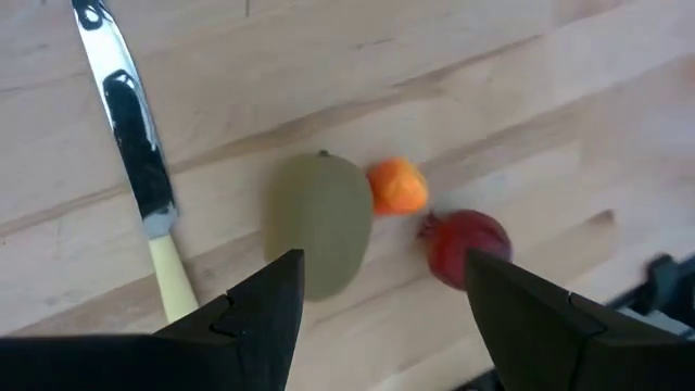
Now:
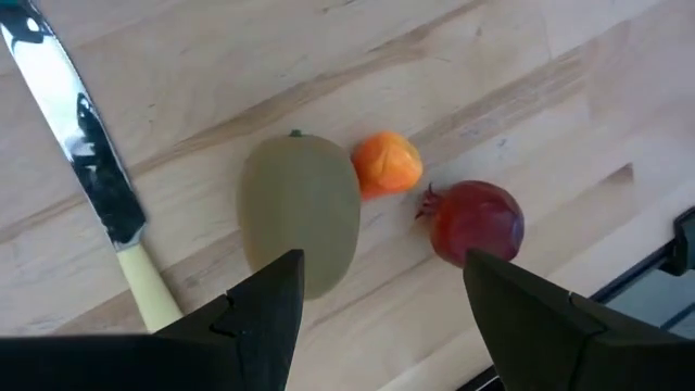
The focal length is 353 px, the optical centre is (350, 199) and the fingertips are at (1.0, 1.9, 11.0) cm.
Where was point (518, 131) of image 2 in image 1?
[515, 169]
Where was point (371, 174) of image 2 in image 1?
[384, 195]
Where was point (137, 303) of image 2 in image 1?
[159, 287]
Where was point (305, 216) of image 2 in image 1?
[326, 226]
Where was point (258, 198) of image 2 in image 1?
[287, 206]
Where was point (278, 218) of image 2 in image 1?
[303, 225]
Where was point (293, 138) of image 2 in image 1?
[320, 157]
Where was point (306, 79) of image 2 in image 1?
[336, 104]
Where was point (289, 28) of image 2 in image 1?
[326, 59]
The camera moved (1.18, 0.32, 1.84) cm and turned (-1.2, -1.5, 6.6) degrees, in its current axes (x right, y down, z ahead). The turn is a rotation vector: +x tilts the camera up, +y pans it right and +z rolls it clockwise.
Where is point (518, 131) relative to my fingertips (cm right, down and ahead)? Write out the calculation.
In image 1: (515, 169)
Lens distortion: small
Without the rotation = (515, 169) rotated by (1.2, 1.5, -6.6) degrees = (522, 142)
Parallax in y = 142 − 131 = 11 px
Pixels from centre = 142 − 199 = -57 px
Depth = (focal length × move down − pixels from centre × move ahead) / parallax = (353 × 0.32 − (-57) × 1.84) / 11 = (112.96 − (-104.88)) / 11 = 217.84 / 11 = 19.8 cm
Right of the camera = (x − centre x) × depth / focal length = (518 − 350) × 19.8 / 353 = 9.4 cm
Down from the camera = (y − centre y) × depth / focal length = (131 − 199) × 19.8 / 353 = -3.8 cm
From the fingertips = (right, down, depth) − fingertips = (9.4, -3.8, 19.8) − (1.0, 1.9, 11.0) = (8.4, -5.7, 8.8) cm
Is that point where the fingertips would close? no
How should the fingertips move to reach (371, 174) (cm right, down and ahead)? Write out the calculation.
In image 1: (384, 195)
Lens distortion: small
Without the rotation = (384, 195) rotated by (1.2, 1.5, -6.6) degrees = (392, 183)
Parallax in x = 392 − 371 = 21 px
Pixels from centre = 392 − 350 = 42 px
Depth = (focal length × move right − pixels from centre × move ahead) / parallax = (353 × 1.18 − 42 × 1.84) / 21 = (416.54 − 77.28) / 21 = 339.26 / 21 = 16.2 cm
Right of the camera = (x − centre x) × depth / focal length = (371 − 350) × 16.2 / 353 = 1.0 cm
Down from the camera = (y − centre y) × depth / focal length = (174 − 199) × 16.2 / 353 = -1.1 cm
From the fingertips = (right, down, depth) − fingertips = (1.0, -1.1, 16.2) − (1.0, 1.9, 11.0) = (0.0, -3.0, 5.2) cm
Is that point where the fingertips would close? no
